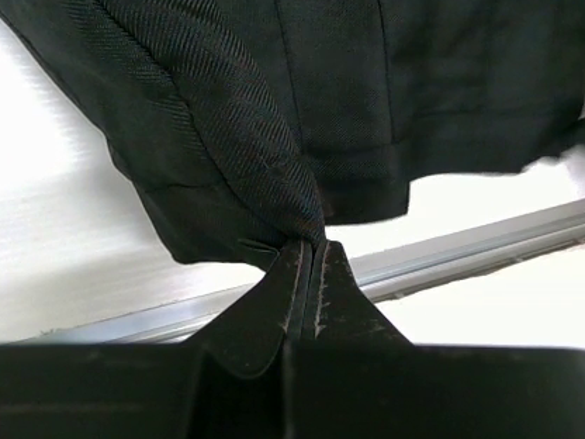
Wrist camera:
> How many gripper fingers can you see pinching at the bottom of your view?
Two
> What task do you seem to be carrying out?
I seem to be gripping and handling a piece of dark fabric, perhaps to move or fold it.
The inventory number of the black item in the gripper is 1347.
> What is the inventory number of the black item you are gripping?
1347
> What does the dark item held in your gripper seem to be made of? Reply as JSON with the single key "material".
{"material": "woven fabric"}
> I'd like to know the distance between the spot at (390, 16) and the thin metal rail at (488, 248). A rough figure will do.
16 centimeters
